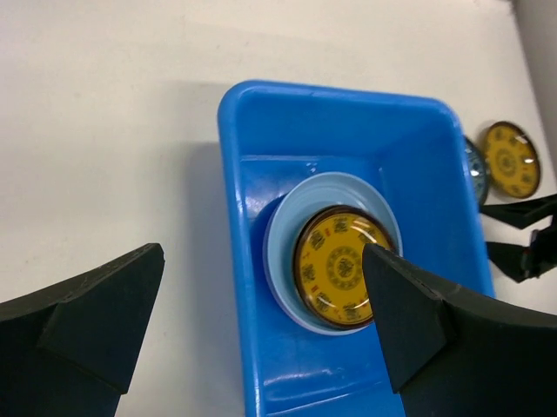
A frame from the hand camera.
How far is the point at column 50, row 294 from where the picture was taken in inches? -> Around 3.5 inches.
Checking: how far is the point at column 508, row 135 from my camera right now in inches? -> About 25.4 inches from the camera.
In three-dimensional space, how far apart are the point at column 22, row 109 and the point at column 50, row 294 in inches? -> They're about 15.0 inches apart.
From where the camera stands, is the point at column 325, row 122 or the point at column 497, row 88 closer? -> That's the point at column 325, row 122.
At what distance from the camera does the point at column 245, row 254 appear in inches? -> It's roughly 11.8 inches from the lens.
